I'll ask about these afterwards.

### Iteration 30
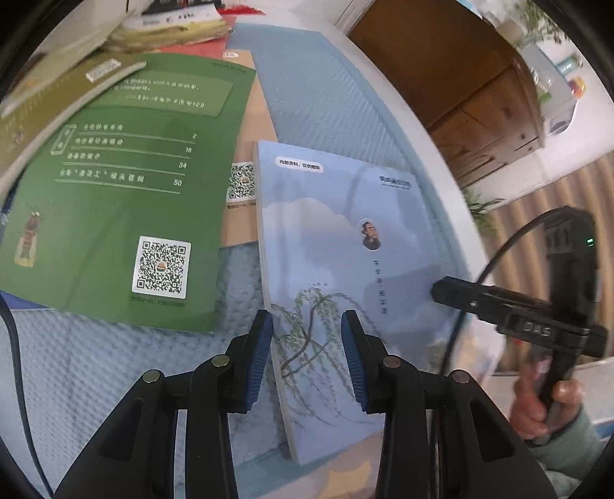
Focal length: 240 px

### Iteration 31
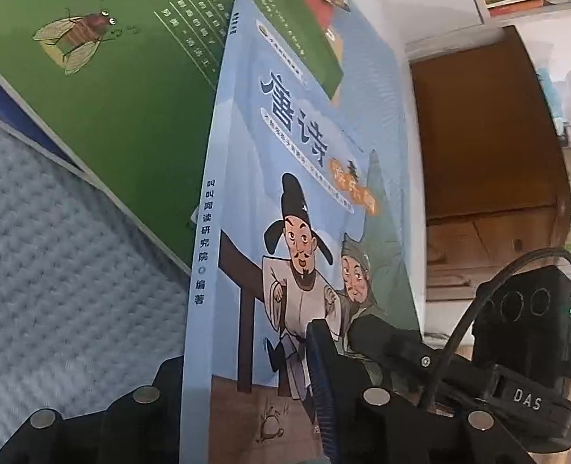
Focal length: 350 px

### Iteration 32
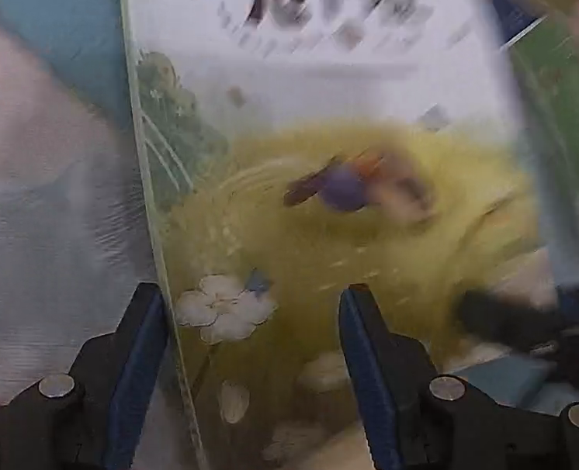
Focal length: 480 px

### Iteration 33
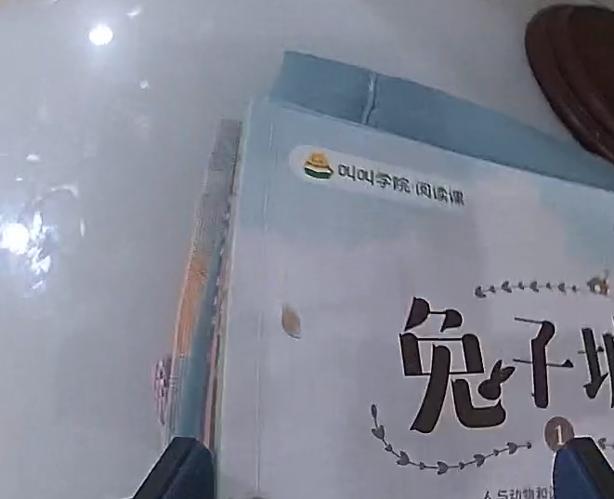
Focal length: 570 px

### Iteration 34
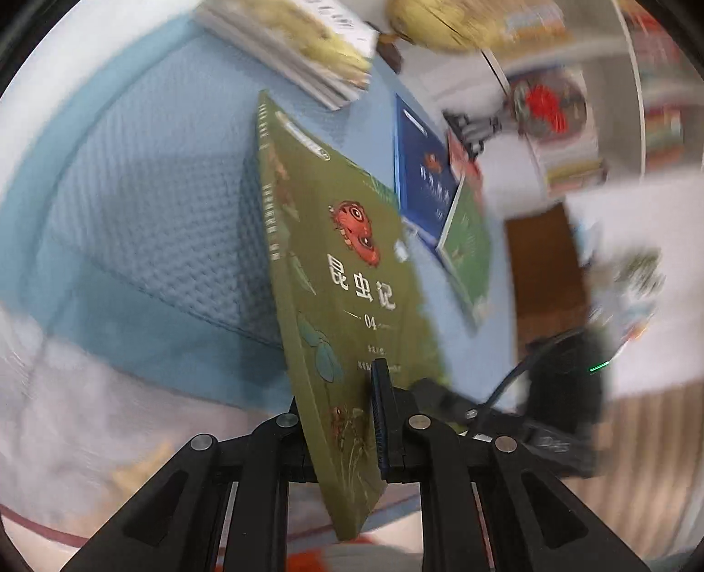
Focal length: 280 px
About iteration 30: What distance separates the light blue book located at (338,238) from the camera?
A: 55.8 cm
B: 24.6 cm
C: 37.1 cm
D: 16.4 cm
D
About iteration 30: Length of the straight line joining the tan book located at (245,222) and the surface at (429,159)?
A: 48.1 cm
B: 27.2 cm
B
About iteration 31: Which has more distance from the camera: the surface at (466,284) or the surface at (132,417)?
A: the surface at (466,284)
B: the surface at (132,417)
A
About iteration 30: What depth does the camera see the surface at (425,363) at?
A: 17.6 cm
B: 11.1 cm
A
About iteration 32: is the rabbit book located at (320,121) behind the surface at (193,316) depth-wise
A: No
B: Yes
B
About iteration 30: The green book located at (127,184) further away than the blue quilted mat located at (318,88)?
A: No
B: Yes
A
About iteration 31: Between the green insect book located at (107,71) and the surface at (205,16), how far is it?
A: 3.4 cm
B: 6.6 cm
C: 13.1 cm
B
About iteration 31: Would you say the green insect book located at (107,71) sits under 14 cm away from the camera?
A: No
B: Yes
B
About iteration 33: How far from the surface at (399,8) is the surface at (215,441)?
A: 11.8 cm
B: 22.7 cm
B
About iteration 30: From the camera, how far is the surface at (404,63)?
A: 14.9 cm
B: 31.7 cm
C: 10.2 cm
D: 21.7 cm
B
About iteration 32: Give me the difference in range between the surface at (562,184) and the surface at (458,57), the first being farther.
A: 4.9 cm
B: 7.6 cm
A
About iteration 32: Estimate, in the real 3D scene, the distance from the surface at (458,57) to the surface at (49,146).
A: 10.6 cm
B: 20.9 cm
B
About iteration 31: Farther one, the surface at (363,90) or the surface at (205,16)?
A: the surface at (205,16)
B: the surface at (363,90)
B
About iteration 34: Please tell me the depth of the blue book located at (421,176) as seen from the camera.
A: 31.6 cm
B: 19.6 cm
A
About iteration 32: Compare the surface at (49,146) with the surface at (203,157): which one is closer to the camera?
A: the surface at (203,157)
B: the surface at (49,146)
B
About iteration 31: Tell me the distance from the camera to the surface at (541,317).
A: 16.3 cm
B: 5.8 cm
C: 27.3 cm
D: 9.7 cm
A
